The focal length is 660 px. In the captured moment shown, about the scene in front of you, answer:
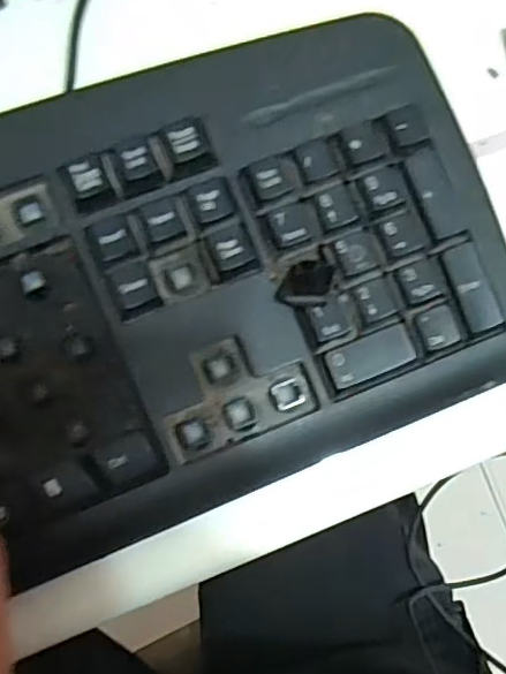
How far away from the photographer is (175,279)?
10.16 inches

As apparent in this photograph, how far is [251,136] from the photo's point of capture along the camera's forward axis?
10.34 inches

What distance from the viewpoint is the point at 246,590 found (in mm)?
487

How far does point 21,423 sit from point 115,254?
0.237 feet

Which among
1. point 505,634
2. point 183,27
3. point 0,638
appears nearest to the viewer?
point 0,638

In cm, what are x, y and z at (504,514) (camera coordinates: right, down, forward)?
(40.2, 28.5, 100.9)

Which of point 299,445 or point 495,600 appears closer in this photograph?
point 299,445

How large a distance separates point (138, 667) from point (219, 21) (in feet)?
1.546

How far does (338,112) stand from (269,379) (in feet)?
0.349

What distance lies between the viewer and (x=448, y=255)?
256mm

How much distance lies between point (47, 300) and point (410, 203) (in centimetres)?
14.3

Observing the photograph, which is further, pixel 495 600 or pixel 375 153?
pixel 495 600

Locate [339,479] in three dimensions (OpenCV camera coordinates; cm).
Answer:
(4.0, 6.7, 29.6)

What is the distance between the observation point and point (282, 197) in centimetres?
25.5

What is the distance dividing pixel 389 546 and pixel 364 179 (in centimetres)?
33.1

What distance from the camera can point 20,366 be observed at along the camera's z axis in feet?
0.818

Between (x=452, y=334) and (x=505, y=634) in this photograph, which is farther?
(x=505, y=634)

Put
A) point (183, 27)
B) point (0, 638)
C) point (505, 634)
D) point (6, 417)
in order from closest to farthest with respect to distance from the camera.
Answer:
point (0, 638) < point (6, 417) < point (183, 27) < point (505, 634)

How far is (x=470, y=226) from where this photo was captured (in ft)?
0.861

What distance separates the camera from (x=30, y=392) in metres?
0.247

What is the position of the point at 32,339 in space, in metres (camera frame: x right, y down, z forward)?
(-0.083, 0.002, 0.251)

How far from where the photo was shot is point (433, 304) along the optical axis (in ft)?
0.829

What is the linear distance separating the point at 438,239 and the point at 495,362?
0.053 m
